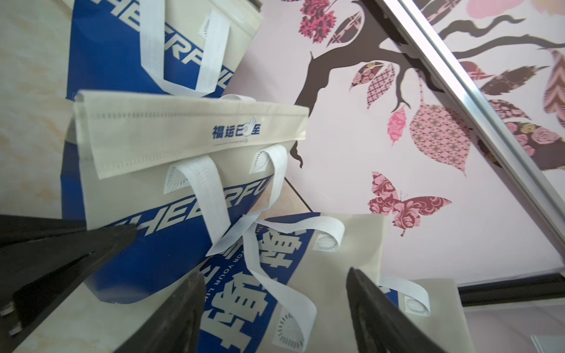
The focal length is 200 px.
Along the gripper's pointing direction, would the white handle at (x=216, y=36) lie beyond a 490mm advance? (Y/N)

N

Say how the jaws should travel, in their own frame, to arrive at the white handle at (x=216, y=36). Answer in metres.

left: 0.078m, then up: 0.118m, then forward: 0.237m

